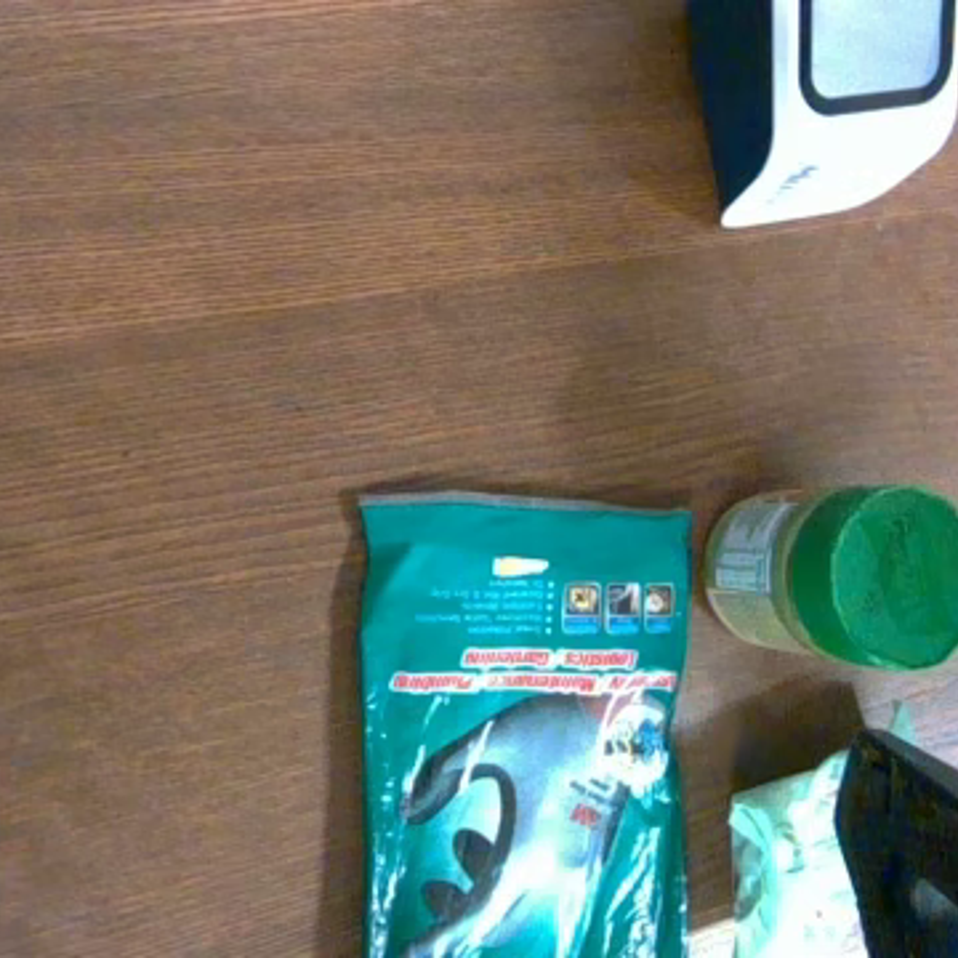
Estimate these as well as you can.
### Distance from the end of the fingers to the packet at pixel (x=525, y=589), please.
24.8 centimeters

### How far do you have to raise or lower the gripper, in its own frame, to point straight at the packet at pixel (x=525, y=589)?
Down by 11.6 centimeters

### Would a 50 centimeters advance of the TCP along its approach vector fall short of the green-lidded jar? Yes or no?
No

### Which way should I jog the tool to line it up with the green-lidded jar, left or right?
Right

